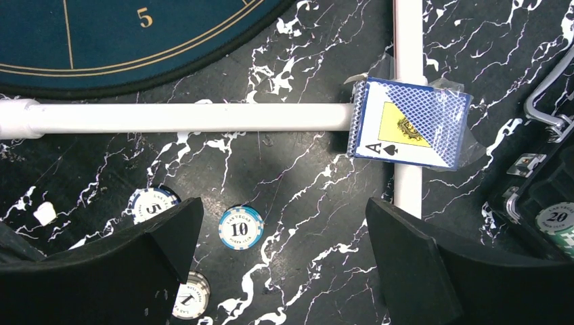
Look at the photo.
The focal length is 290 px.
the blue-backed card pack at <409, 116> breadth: 6.4 cm
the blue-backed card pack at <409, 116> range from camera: 24.0 cm
